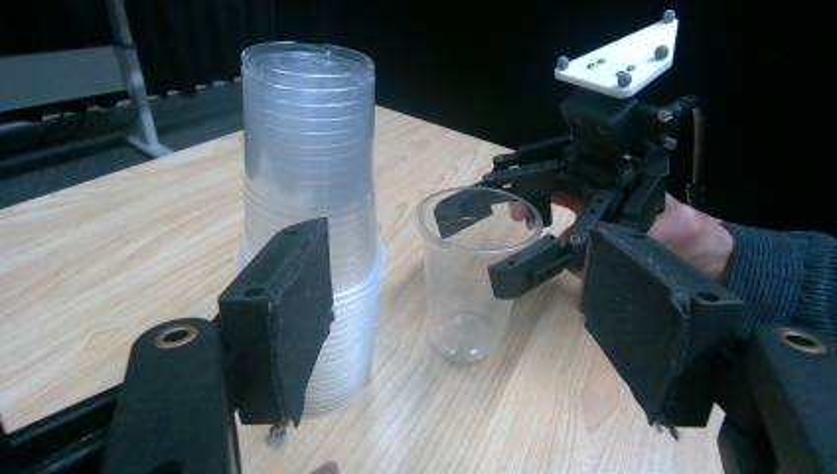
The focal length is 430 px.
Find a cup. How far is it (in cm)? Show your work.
Location: (472, 232)
Opposite edges: (478, 188), (478, 358)
Apparent size = 358 - 188 = 170 px
True size ~ 10.8 cm
Depth = focal length * true size / apparent size = 430 * 10.8 / 170 = 27.3 cm
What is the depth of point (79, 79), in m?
1.421
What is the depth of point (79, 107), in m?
1.774
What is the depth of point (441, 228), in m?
0.280
